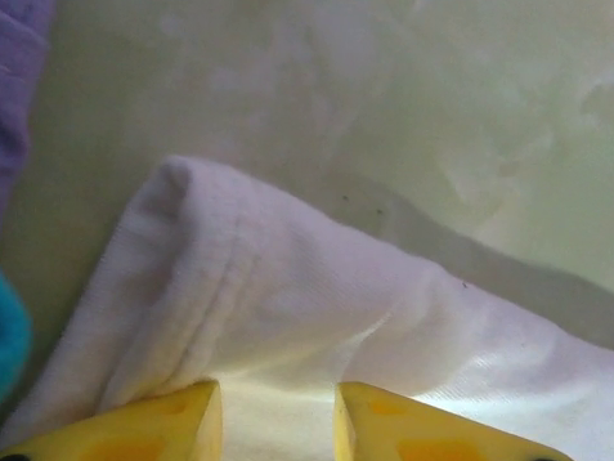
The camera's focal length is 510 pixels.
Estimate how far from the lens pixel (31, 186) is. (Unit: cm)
The camera is 7.0 cm from pixel (31, 186).
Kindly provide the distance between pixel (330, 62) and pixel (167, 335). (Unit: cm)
Close to 5.0 cm.
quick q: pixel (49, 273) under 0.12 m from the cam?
Yes.
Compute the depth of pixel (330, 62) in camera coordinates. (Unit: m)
Depth: 0.082 m.
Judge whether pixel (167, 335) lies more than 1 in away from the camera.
Yes.
